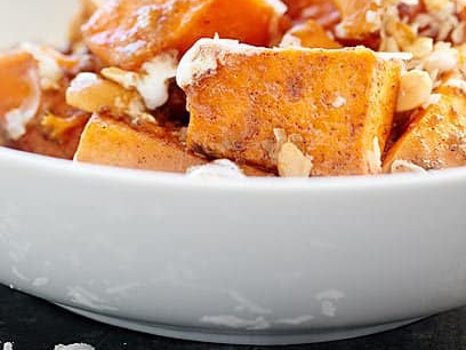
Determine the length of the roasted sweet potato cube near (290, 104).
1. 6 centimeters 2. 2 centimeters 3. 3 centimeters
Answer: 3. 3 centimeters
